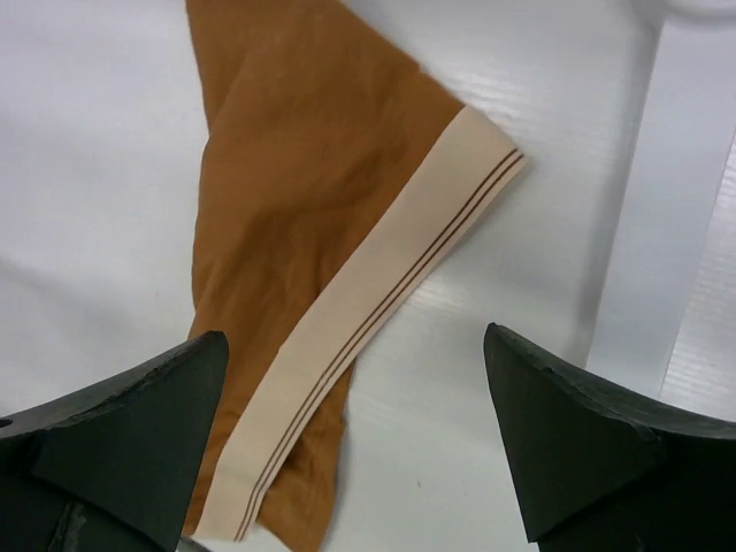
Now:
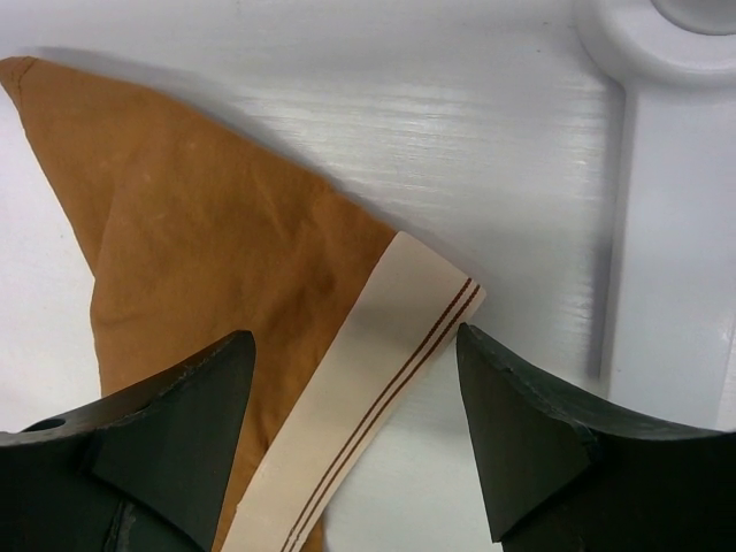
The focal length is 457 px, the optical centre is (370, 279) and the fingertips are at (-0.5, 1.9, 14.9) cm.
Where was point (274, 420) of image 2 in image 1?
[330, 267]
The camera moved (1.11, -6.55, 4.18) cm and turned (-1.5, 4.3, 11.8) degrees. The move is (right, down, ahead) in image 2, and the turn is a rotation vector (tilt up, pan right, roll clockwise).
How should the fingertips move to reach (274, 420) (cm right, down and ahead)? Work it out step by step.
In image 1: (330, 267)
Lens distortion: small
With the camera's turn undone = (330, 267) rotated by (1.5, -4.3, -11.8) degrees = (292, 267)
Disparity in y = 267 - 420 = -153 px
Pixels from centre = 267 - 279 = -12 px
Depth = (focal length * move down - pixels from centre * move ahead) / disparity = (457 * (-6.55) - (-12) * 4.18) / (-153) = (-2993.35 - (-50.16)) / (-153) = -2943.19 / (-153) = 19.2 cm
Right of the camera = (x - centre x) * depth / focal length = (274 - 370) * 19.2 / 457 = -4.0 cm
Down from the camera = (y - centre y) * depth / focal length = (420 - 279) * 19.2 / 457 = 5.9 cm
Offset = (right, down, depth) - fingertips = (-4.0, 5.9, 19.2) - (-0.5, 1.9, 14.9) = (-3.5, 4.0, 4.3) cm
Between the fingers? no
